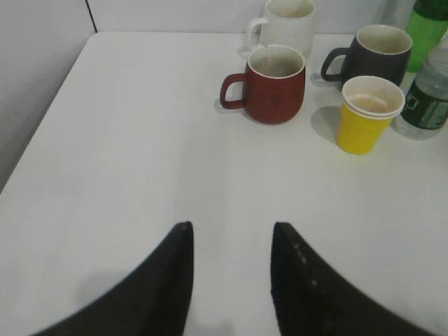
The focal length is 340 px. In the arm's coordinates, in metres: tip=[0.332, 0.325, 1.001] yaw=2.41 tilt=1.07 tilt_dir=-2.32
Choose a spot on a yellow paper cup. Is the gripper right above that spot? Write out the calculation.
Yellow paper cup: at (367, 115)
Where the gripper would land: below the picture
Gap right in the picture ~ 0.165 m
Gap up in the picture ~ 0.243 m
Picture right, in the arm's axes = (cos(yaw), sin(yaw)) = (cos(2.41), sin(2.41)) = (-0.744, 0.668)
Picture up, in the arm's axes = (-sin(yaw), cos(yaw)) = (-0.668, -0.744)
Move = gap right * picture right + gap up * picture up = 0.165 * (-0.744, 0.668) + 0.243 * (-0.668, -0.744) = (-0.285, -0.071) m
Goal = tip + move = (0.332, 0.325) + (-0.285, -0.071) = (0.047, 0.254) m
Length of the move = sqrt((-0.285)**2 + (-0.071)**2) = 0.294 m
Lined up (within 0.02 m)? 0.294 >= 0.02, so no
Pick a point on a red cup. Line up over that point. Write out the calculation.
Red cup: at (269, 84)
Where the gripper would land: below the picture
Gap right in the picture ~ 0.058 m
Gap up in the picture ~ 0.309 m
Picture right, in the arm's axes = (cos(yaw), sin(yaw)) = (cos(2.41), sin(2.41)) = (-0.744, 0.668)
Picture up, in the arm's axes = (-sin(yaw), cos(yaw)) = (-0.668, -0.744)
Move = gap right * picture right + gap up * picture up = 0.058 * (-0.744, 0.668) + 0.309 * (-0.668, -0.744) = (-0.250, -0.191) m
Goal = tip + move = (0.332, 0.325) + (-0.250, -0.191) = (0.082, 0.134) m
Length of the move = sqrt((-0.250)**2 + (-0.191)**2) = 0.315 m
Lined up to begin with (within 0.02 m)? 0.315 >= 0.02, so no
